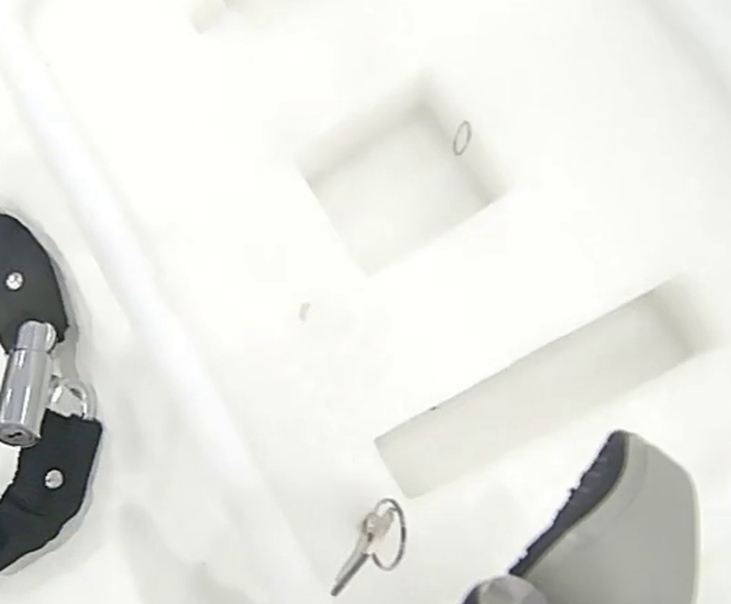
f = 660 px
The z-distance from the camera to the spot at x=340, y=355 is 23 centimeters.
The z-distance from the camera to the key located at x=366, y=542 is 21 centimeters.
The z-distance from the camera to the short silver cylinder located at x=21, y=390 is 22 centimeters.
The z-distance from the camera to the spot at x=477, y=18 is 25 centimeters.
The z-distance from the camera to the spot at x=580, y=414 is 22 centimeters.
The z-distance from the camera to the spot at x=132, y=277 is 23 centimeters.
